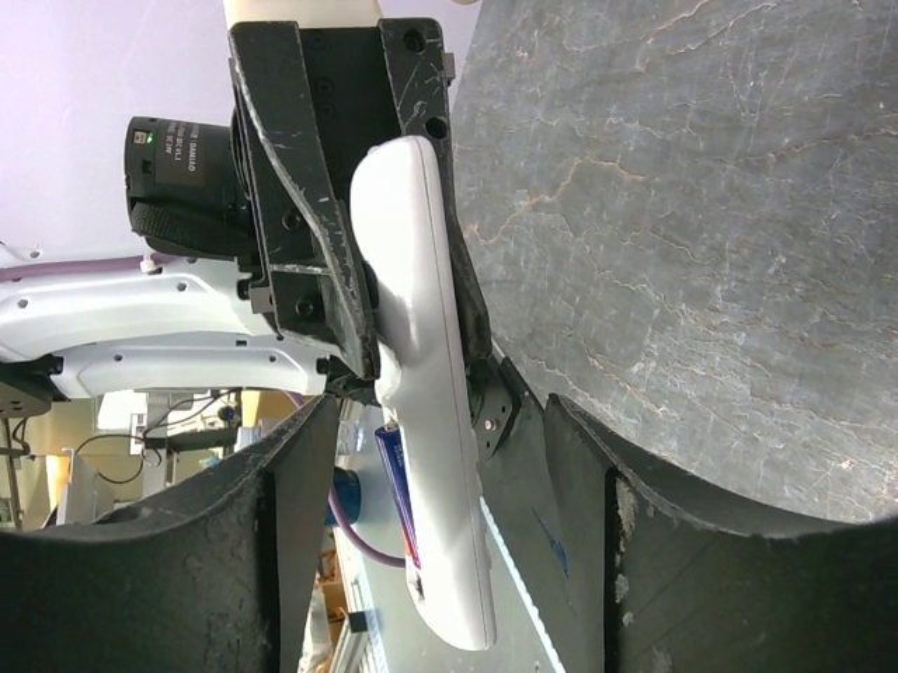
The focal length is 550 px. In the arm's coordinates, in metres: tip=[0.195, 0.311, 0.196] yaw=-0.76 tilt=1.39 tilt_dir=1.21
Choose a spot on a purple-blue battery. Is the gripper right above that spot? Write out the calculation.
Purple-blue battery: pixel (387, 435)
Where the gripper would land: (438, 404)
Gap right in the image ≈ -0.007 m
Gap up in the image ≈ -0.008 m
Image right, in the arm's axes = (cos(yaw), sin(yaw)) = (cos(-0.76), sin(-0.76)) = (0.725, -0.689)
Image up, in the arm's axes = (-sin(yaw), cos(yaw)) = (0.689, 0.725)
Move = gap right × image right + gap up × image up = -0.007 × (0.725, -0.689) + (-0.008) × (0.689, 0.725) = (-0.011, -0.001) m
New position = tip + move = (0.195, 0.311) + (-0.011, -0.001) = (0.184, 0.310) m
Distance to move = √((-0.011)² + (-0.001)²) = 0.011 m
Lined up (within 0.02 m)? 0.011 < 0.02, so yes
